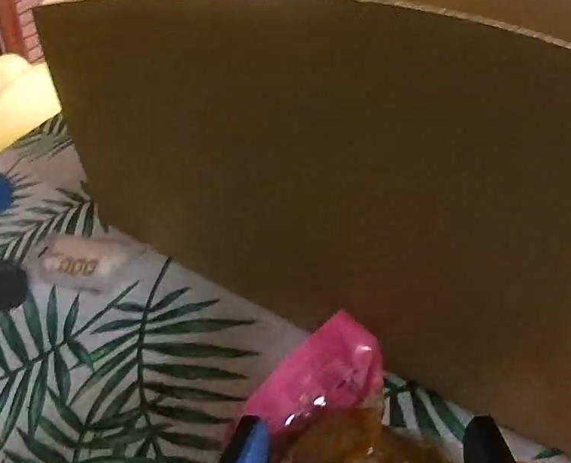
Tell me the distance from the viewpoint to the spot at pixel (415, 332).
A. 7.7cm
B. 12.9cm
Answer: B.
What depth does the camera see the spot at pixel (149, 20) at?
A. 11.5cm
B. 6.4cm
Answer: A.
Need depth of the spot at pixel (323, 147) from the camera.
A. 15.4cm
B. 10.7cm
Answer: B.
